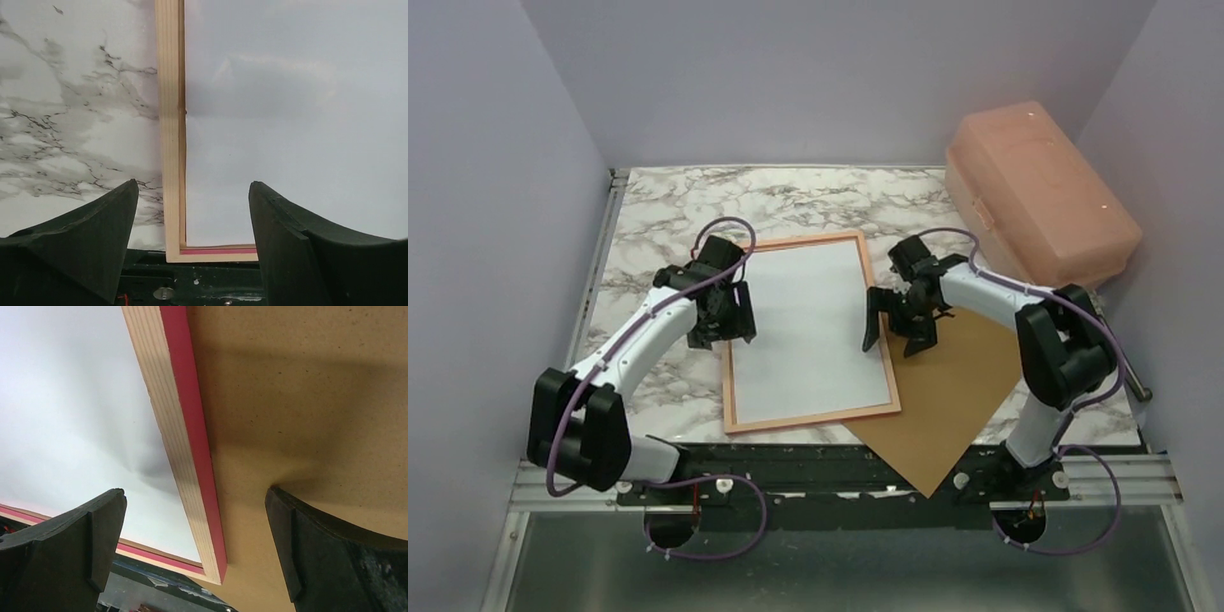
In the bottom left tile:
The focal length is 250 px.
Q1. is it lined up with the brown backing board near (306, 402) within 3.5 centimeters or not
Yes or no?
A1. no

